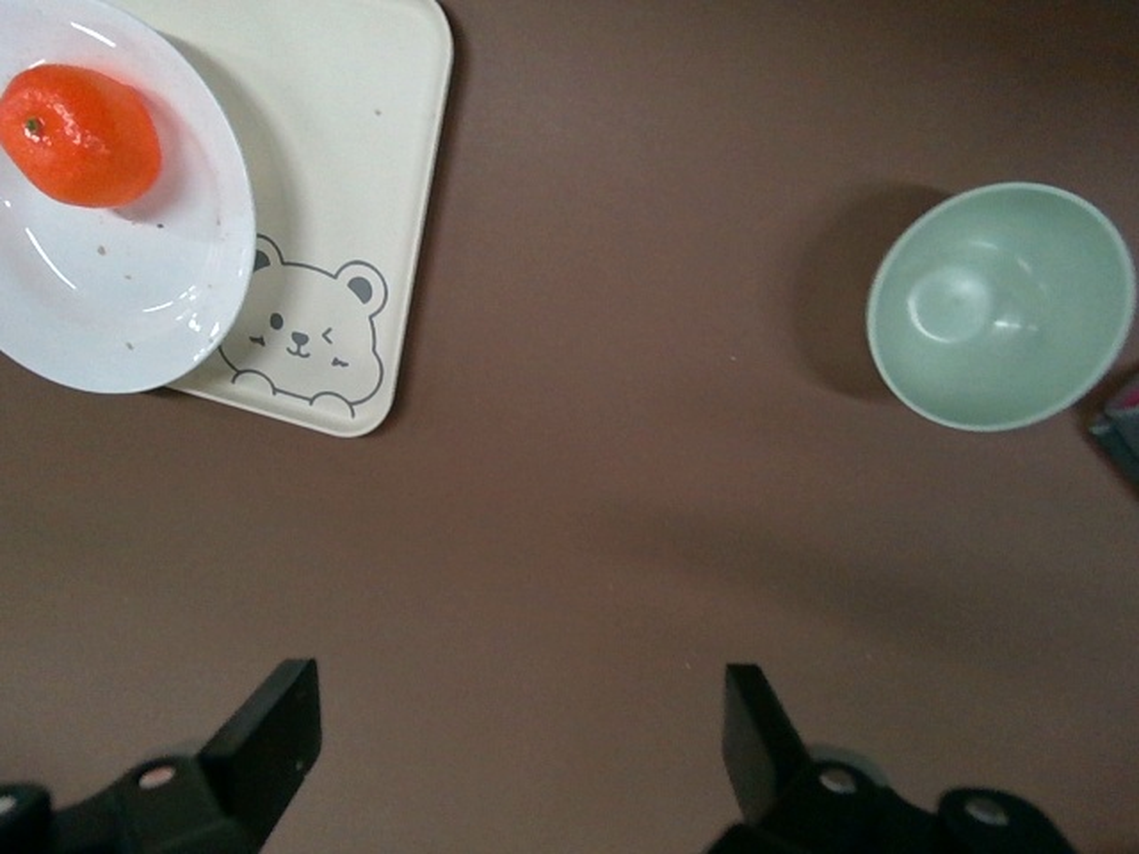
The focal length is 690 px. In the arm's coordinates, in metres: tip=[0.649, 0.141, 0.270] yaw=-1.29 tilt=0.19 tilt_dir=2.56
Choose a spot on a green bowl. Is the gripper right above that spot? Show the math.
Green bowl: at (1001, 305)
Going straight down, the gripper lands at: (616, 422)
Error right in the picture: about 0.209 m
Error up in the picture: about 0.072 m
Picture right, in the arm's axes = (cos(yaw), sin(yaw)) = (cos(-1.29), sin(-1.29)) = (0.277, -0.961)
Picture up, in the arm's axes = (-sin(yaw), cos(yaw)) = (0.961, 0.277)
Move = error right * picture right + error up * picture up = 0.209 * (0.277, -0.961) + 0.072 * (0.961, 0.277) = (0.127, -0.181) m
Goal = tip + move = (0.649, 0.141) + (0.127, -0.181) = (0.776, -0.040) m
Length of the move = sqrt(0.127^2 + (-0.181)^2) = 0.221 m
Lined up (within 0.02 m)? 0.221 >= 0.02, so no
